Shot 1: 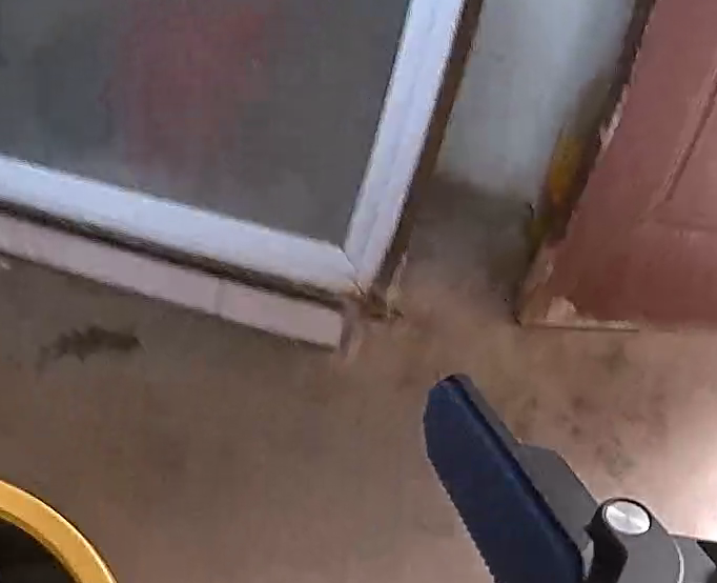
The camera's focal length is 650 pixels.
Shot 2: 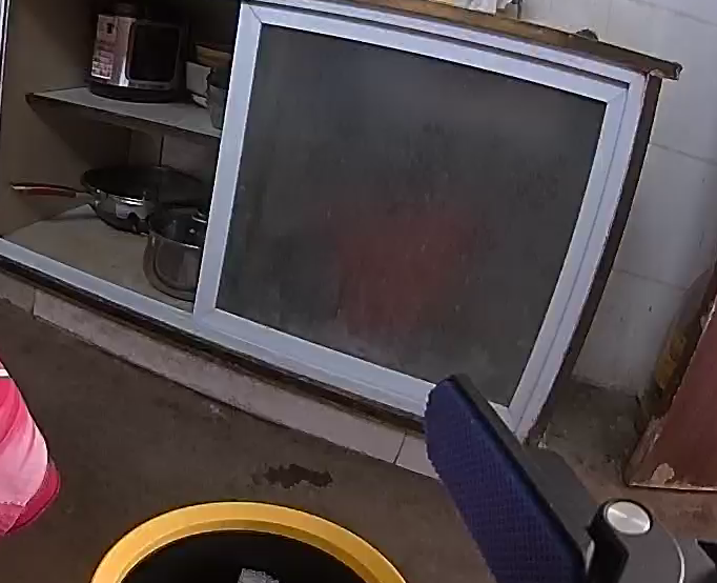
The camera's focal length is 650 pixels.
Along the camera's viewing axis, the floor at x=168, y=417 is 42.6 inches out.
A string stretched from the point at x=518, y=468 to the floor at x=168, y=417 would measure 41.9 inches.
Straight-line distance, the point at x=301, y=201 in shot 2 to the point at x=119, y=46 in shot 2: 23.3 inches.
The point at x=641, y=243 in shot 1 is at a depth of 39.9 inches.
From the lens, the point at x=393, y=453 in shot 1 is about 32.9 inches away.
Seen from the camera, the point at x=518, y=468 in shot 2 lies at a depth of 3.7 inches.
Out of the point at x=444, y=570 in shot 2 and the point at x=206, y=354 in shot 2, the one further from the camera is the point at x=206, y=354 in shot 2.
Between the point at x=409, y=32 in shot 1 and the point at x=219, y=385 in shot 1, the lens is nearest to the point at x=409, y=32 in shot 1.
